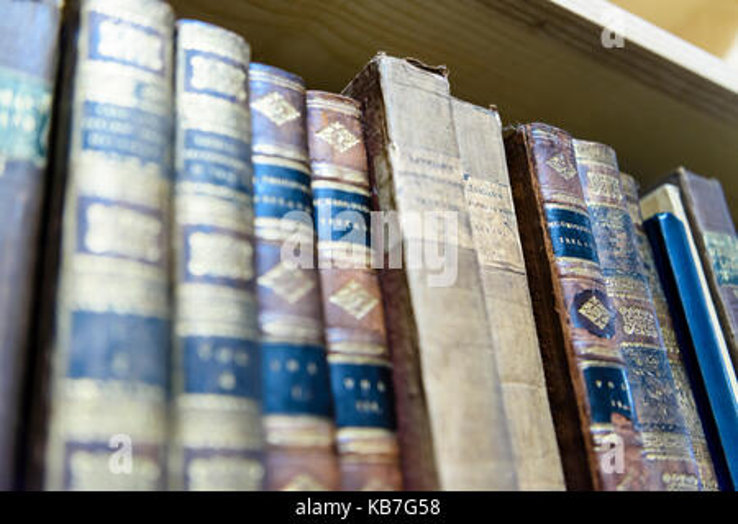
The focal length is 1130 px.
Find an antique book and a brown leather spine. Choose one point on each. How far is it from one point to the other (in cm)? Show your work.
Antique book: pixel (215, 269), depth ≈ 45.6 cm
Brown leather spine: pixel (289, 290), depth ≈ 47.9 cm
Offset across the image ≈ 3.0 cm
Depth offset = 47.9 - 45.6 = 2.3 cm
Distance = √(offset across the image² + depth offset²) = √(3.0² + 2.3²) = 3.8 cm
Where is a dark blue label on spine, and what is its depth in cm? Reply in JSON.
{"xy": [222, 365], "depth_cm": 44.1}
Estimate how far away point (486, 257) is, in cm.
53.8
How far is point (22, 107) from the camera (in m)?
0.455
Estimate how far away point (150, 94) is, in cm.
47.5
